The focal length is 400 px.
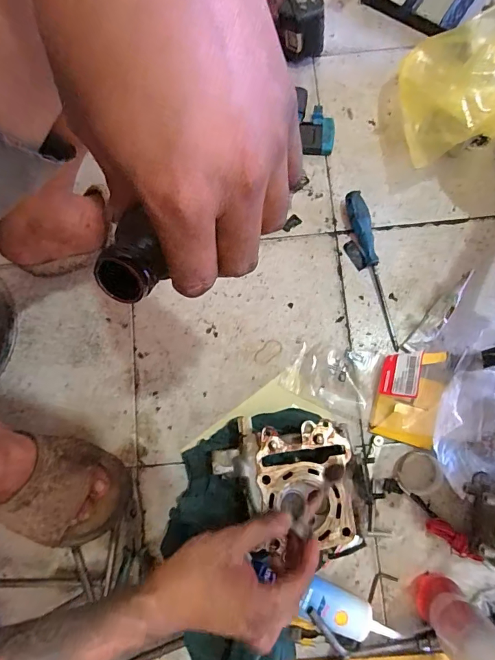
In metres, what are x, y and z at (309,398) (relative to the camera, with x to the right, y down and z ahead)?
(0.084, 0.089, 0.524)

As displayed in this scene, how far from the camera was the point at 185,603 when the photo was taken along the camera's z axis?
0.320 m

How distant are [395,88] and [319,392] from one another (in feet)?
1.573

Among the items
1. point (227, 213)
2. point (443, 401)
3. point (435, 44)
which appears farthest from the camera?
point (435, 44)

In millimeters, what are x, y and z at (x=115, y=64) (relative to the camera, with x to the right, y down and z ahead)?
(-36, -74, 114)

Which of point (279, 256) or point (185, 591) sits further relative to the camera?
point (279, 256)

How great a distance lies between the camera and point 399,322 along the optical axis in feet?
1.768

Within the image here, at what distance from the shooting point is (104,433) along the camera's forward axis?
0.556 m

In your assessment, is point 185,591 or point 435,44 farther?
point 435,44

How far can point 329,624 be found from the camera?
449 mm

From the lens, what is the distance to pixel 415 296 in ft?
1.782

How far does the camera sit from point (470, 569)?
0.479 meters

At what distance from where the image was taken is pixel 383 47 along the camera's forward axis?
24.63 inches

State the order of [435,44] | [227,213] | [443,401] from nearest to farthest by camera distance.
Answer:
[227,213], [443,401], [435,44]

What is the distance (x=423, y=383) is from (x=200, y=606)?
345 millimetres

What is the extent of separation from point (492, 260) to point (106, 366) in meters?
0.556

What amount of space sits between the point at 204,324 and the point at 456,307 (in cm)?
34.8

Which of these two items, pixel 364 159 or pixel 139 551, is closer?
pixel 139 551

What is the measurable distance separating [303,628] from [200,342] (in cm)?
36.7

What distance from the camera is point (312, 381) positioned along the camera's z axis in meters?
0.527

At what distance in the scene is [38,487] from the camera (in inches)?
17.94

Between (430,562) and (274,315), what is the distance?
368 mm

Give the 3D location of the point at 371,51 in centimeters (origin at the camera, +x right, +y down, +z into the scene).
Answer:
(20.0, -44.7, 62.6)
